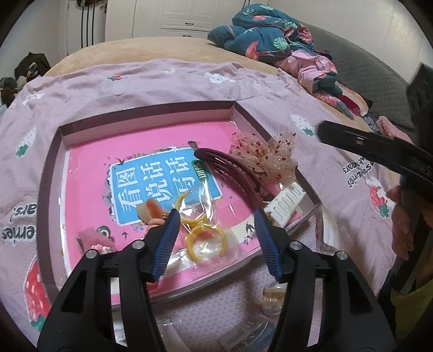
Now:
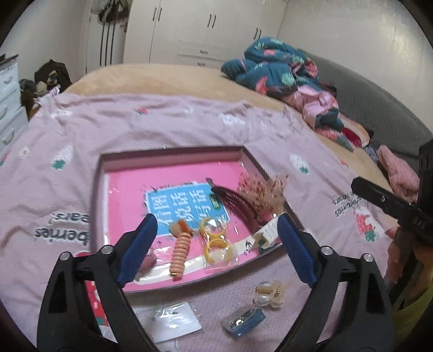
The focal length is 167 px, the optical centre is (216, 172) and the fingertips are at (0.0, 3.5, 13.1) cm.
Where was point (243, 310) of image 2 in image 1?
[248, 322]
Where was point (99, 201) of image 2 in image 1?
[55, 184]
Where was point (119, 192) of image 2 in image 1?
[79, 171]
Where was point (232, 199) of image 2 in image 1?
[224, 166]
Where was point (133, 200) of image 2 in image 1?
[95, 178]
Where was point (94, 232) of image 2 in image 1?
[46, 225]
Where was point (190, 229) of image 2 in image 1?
[165, 212]
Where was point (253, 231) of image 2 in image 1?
[256, 208]
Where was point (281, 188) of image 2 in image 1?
[288, 149]
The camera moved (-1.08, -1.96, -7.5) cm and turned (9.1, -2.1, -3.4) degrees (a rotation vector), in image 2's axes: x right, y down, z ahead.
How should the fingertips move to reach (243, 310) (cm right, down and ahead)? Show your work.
Match in image 1: (248, 322)
Lens distortion: too large to triangulate
Estimated depth: about 15.7 cm
Right of the camera: about 3.5 cm
Down from the camera: about 17.5 cm
Offset = (right, down, depth) - fingertips = (3.5, 17.5, 15.7) - (0.0, 3.5, 13.1) = (3.5, 14.0, 2.6) cm
If I closed now, would that point be between the fingertips? no
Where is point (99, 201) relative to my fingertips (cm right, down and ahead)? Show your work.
Match in image 1: (55, 184)
Lens distortion: too large to triangulate
Estimated depth: about 20.7 cm
Right of the camera: about -17.8 cm
Down from the camera: about 4.3 cm
Offset = (right, down, depth) - fingertips = (-17.8, 4.3, 20.7) - (0.0, 3.5, 13.1) = (-17.8, 0.8, 7.6) cm
If I closed now, would that point be between the fingertips? no
